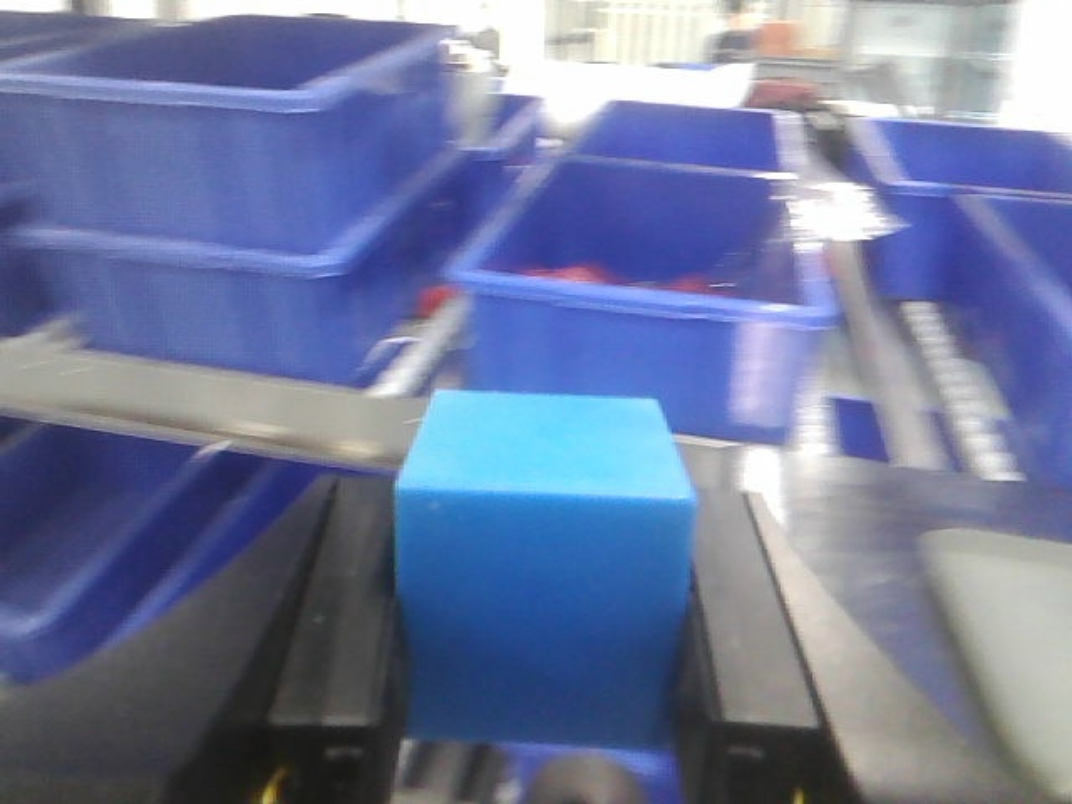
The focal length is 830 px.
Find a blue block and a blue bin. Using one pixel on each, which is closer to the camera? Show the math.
Blue block: pixel (545, 515), depth ≈ 9.2 cm
Blue bin: pixel (724, 360), depth ≈ 73.8 cm
Compare the depths: 9.2 < 73.8
Closer: blue block
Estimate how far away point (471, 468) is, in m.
0.096
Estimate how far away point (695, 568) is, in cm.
9.8
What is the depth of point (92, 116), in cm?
75.7
